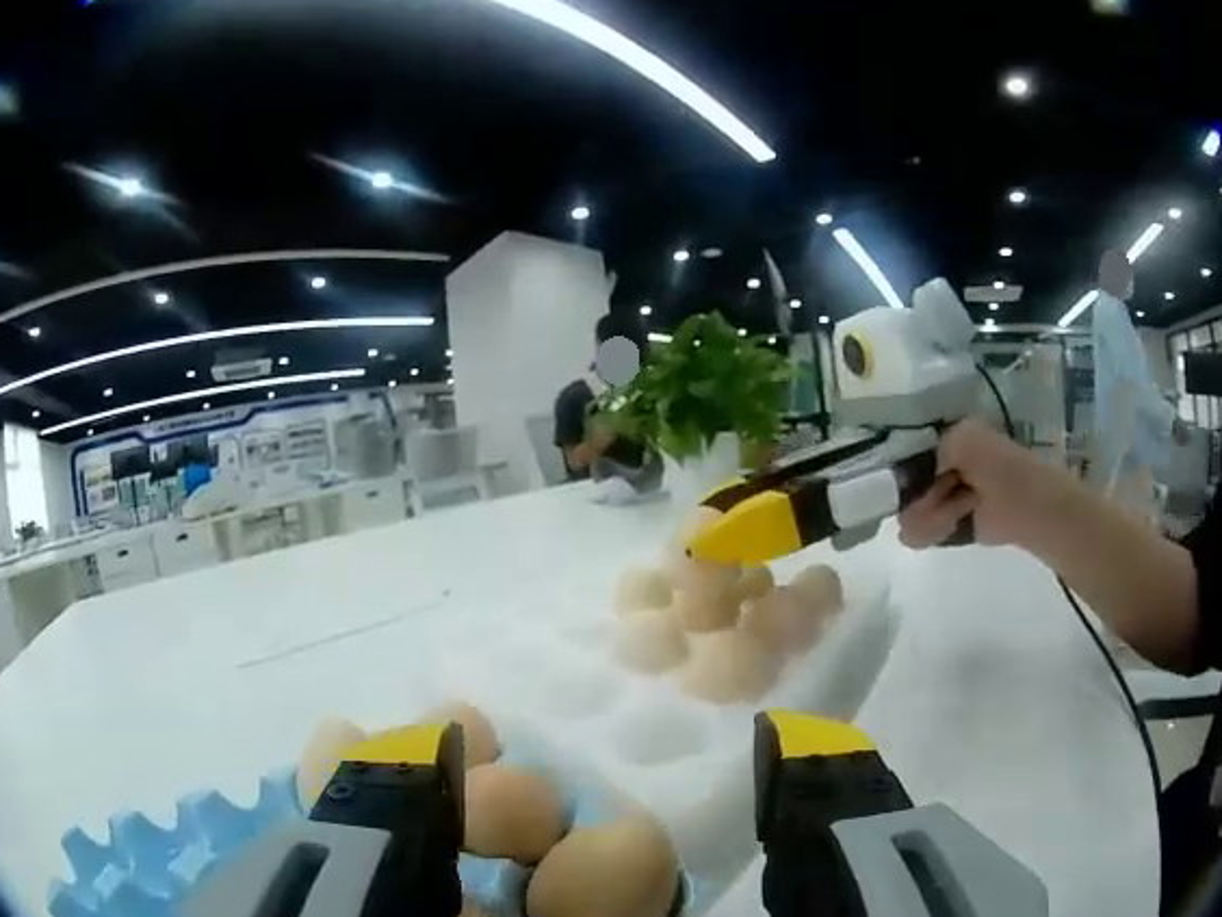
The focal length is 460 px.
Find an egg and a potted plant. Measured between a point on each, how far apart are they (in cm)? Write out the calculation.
Egg: at (603, 894), depth ≈ 8.4 cm
Potted plant: at (707, 395), depth ≈ 69.8 cm
Difference across the image ≈ 32.1 cm
Depth difference = 69.8 − 8.4 = 61.4 cm
Total distance = √(difference across the image² + depth difference²) = √(32.1² + 61.4²) = 69.3 cm
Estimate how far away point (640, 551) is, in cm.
56.0
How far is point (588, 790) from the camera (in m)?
0.14
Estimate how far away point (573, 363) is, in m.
3.56
